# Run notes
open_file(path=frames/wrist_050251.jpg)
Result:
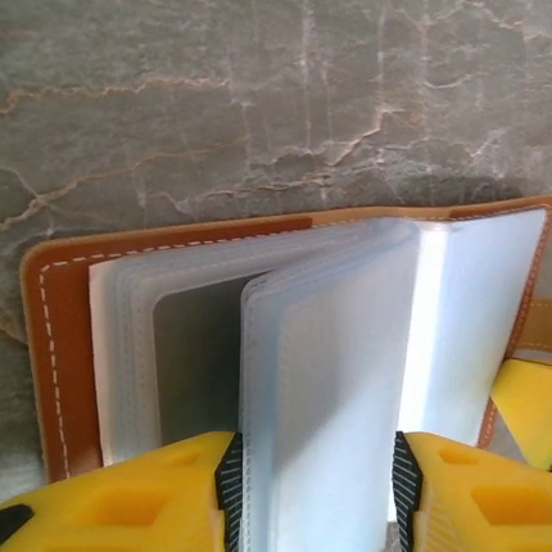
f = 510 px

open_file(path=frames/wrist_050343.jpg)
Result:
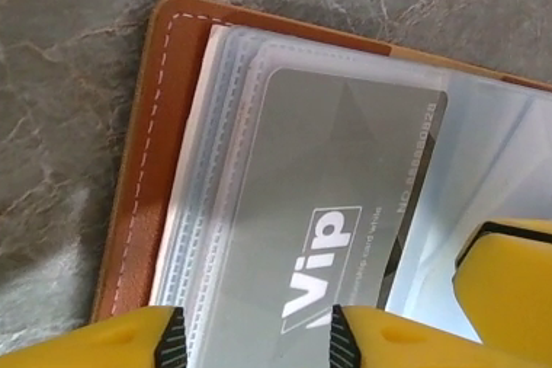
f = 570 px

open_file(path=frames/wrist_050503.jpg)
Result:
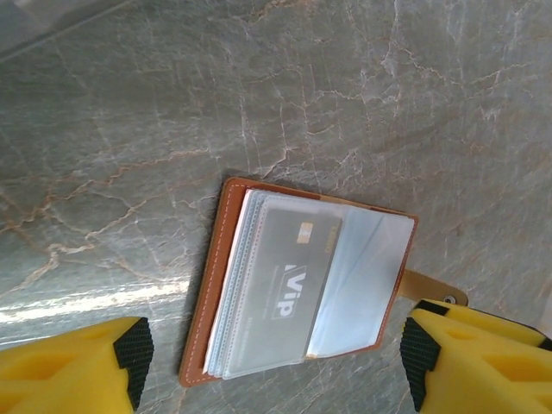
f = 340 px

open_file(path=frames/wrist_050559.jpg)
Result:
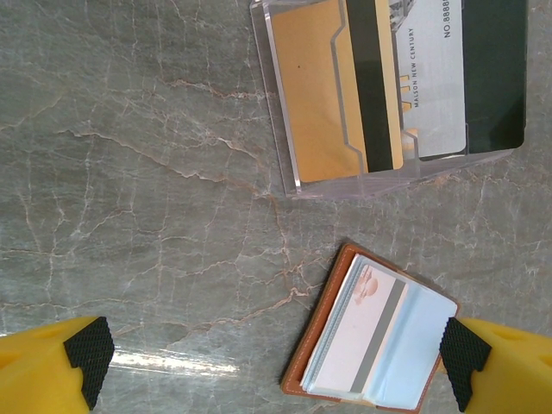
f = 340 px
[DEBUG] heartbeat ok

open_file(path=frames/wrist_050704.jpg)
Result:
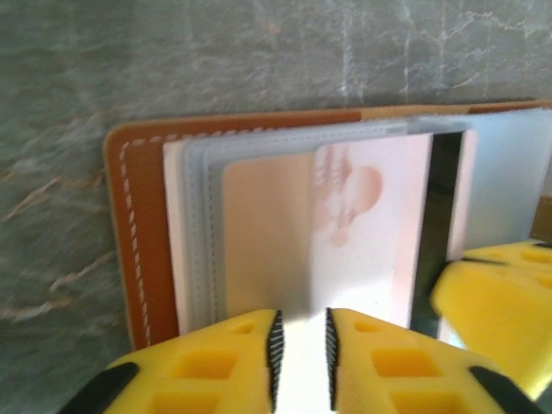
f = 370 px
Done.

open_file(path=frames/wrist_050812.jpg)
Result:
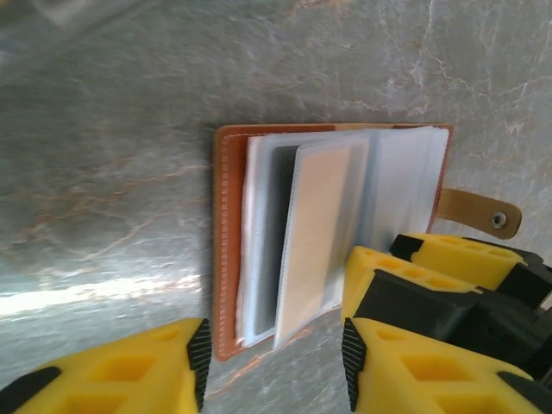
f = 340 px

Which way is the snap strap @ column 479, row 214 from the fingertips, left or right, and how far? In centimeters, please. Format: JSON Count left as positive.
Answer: {"left_cm": -12.3}
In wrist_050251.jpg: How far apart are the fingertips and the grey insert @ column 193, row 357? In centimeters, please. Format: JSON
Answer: {"value_cm": 3.0}
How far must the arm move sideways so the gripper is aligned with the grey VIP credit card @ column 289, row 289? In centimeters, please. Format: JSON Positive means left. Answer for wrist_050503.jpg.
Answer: {"left_cm": -0.7}
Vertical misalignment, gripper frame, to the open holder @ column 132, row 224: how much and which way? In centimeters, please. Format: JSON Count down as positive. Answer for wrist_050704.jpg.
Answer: {"down_cm": -3.4}
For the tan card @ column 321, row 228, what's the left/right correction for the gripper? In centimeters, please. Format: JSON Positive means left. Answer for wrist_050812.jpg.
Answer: {"left_cm": -2.0}
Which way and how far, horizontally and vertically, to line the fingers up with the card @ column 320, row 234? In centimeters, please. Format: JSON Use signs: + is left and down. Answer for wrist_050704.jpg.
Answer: {"left_cm": -0.4, "down_cm": -2.3}
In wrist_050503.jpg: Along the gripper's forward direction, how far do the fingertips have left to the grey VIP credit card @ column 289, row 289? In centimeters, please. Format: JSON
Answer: {"value_cm": 7.3}
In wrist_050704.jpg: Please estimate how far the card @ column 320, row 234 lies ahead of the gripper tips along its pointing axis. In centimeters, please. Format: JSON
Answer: {"value_cm": 0.7}
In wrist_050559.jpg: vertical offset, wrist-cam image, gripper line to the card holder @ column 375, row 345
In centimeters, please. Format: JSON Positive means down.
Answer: {"down_cm": 12.2}
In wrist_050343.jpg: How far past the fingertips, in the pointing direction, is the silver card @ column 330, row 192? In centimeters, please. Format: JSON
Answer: {"value_cm": 3.2}
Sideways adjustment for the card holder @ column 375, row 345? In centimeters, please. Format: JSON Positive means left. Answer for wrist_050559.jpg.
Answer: {"left_cm": -7.1}
